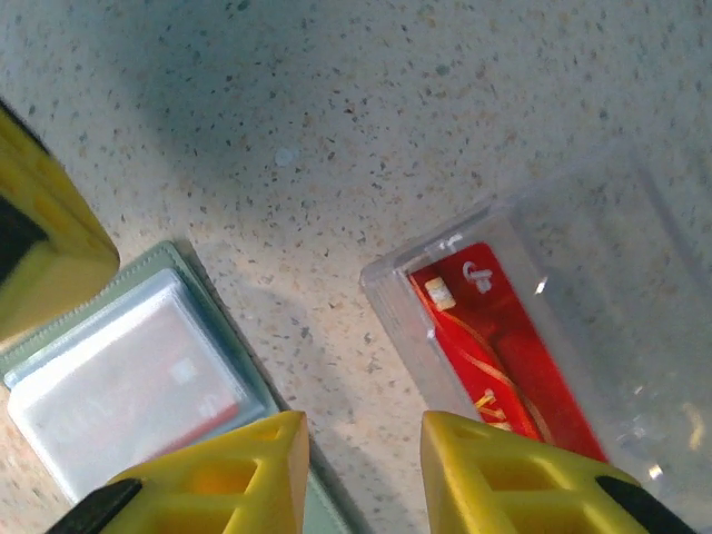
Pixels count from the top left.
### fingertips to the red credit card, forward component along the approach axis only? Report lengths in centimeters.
Approx. 4.5 centimetres.

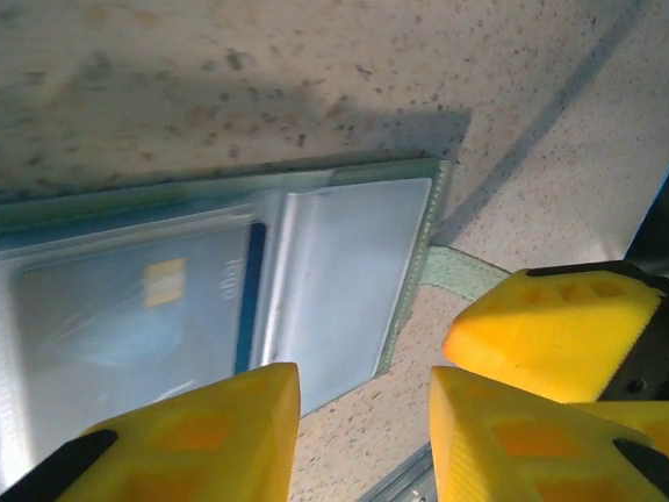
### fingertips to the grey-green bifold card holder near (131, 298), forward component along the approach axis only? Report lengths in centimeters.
Approx. 1.0 centimetres.

